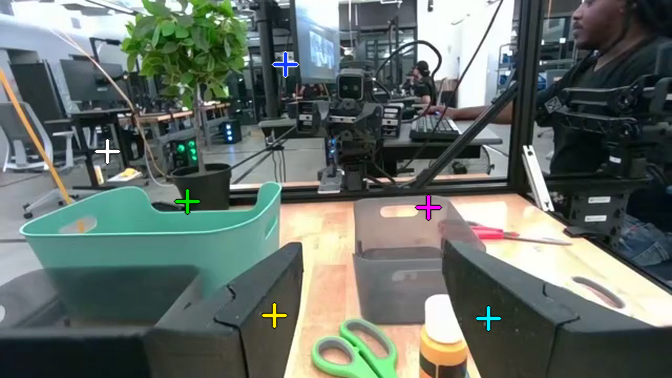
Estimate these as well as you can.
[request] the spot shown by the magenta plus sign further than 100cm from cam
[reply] no
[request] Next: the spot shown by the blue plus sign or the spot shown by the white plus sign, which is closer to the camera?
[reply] the spot shown by the blue plus sign
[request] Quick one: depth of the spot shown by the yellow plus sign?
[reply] 7.6cm
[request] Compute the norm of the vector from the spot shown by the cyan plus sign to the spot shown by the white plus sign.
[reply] 477.9cm
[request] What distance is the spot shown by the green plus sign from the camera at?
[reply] 69.1cm
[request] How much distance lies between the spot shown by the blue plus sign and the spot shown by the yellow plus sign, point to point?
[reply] 117.6cm
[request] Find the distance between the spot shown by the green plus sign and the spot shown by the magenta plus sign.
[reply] 47.8cm
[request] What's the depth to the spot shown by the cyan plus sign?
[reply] 8.0cm
